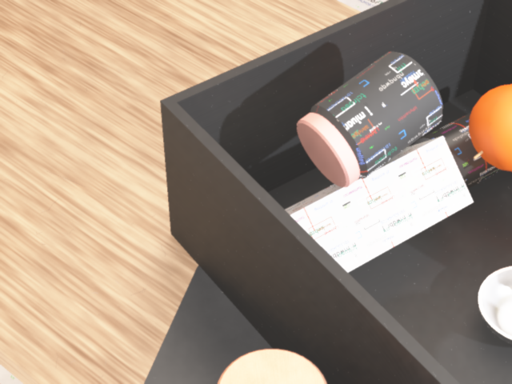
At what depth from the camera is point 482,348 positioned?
970mm

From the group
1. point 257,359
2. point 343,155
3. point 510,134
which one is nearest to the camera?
point 257,359

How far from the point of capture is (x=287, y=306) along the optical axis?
0.905 m

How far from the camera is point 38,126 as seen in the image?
1181 millimetres

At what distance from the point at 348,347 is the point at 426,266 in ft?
0.726

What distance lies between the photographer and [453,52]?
1155 mm

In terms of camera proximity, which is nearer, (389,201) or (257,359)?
(257,359)

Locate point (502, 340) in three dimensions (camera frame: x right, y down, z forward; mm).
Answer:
(219, 132, 976)

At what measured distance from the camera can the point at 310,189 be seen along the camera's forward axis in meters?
1.110

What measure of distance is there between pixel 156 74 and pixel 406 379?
0.577 m

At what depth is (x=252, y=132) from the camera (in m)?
1.035

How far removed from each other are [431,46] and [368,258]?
0.270 metres

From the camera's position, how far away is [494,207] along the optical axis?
3.582 ft

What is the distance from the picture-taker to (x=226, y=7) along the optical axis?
1.334m

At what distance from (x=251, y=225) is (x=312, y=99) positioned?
0.208 m

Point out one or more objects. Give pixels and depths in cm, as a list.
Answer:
- box [385,204]: 98.6 cm

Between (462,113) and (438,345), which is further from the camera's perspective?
(462,113)

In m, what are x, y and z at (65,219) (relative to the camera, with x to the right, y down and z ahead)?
(-0.188, 0.027, 1.084)
